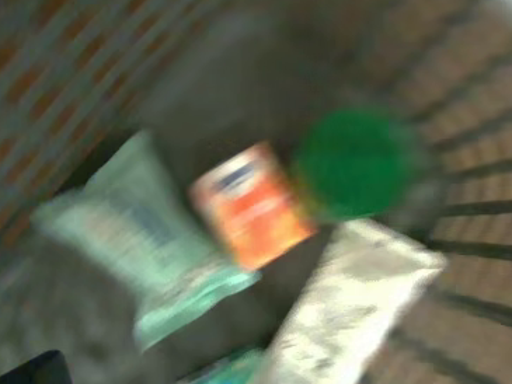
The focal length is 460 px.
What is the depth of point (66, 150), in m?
0.28
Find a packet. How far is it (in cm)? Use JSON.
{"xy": [372, 276], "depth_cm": 31.2}
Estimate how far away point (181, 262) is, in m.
0.29
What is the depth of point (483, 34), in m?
0.24
